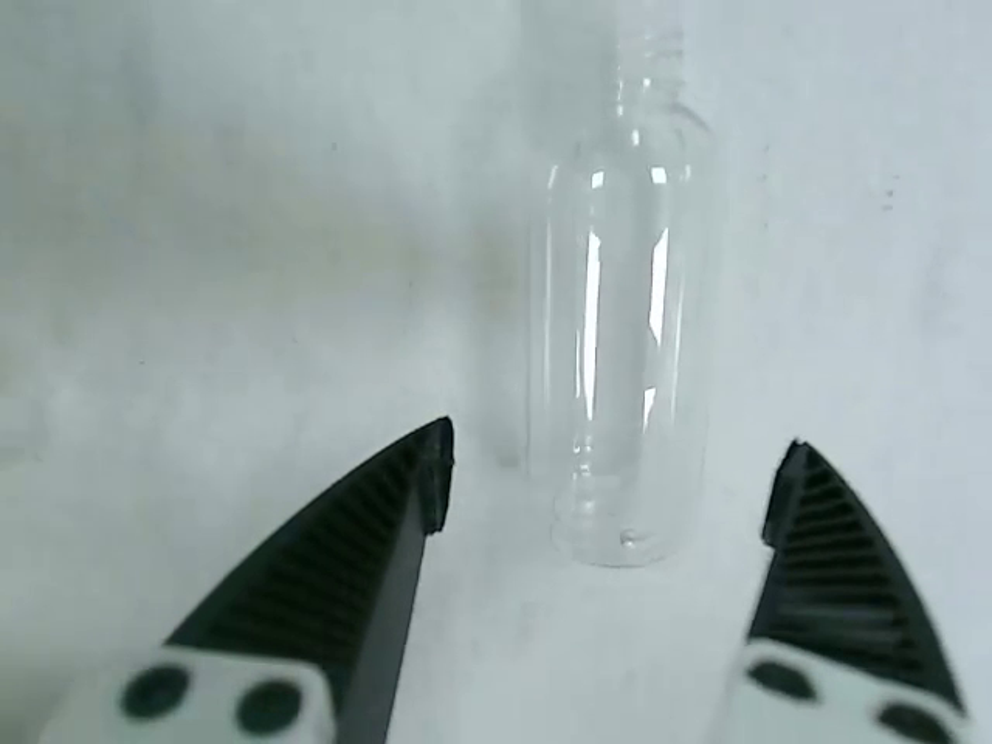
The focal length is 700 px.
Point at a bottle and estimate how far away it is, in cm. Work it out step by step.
Location: (622, 247)
Edges: (530, 280), (713, 284)
Span in the image = sqrt((713 - 530)^2 + (284 - 280)^2) = 183 px
Actual span: about 4.8 cm
Depth = focal length * actual span / span in the image = 700 * 4.8 / 183 = 18.4 cm
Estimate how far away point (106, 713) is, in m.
0.070
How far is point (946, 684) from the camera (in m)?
0.077
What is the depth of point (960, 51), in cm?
17.0
